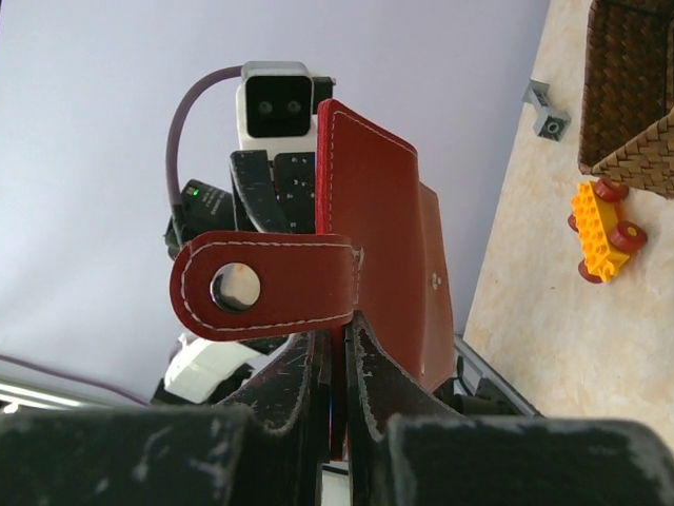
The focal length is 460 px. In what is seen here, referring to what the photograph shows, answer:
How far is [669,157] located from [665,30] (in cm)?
19.0

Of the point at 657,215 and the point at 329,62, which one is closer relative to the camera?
the point at 657,215

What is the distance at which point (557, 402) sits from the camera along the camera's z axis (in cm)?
45.6

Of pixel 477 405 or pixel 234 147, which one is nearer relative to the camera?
pixel 477 405

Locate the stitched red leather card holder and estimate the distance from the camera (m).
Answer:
(383,244), 0.157 m

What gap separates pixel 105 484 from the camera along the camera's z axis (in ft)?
0.101

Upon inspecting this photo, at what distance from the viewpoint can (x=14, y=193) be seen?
82.9 centimetres

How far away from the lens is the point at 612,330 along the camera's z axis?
396mm

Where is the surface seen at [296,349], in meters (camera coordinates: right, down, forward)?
(-0.009, 0.022, 0.106)

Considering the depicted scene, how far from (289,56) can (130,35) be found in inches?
11.06

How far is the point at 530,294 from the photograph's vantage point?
573 mm

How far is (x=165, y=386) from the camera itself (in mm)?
540

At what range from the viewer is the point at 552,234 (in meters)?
0.550

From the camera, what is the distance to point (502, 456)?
0.031 meters

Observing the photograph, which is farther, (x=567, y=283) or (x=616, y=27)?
(x=567, y=283)

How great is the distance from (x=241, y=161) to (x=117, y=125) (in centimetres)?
67.2

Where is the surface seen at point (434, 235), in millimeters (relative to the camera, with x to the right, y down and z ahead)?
(43, -8, 198)

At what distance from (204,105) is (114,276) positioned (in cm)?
35.1
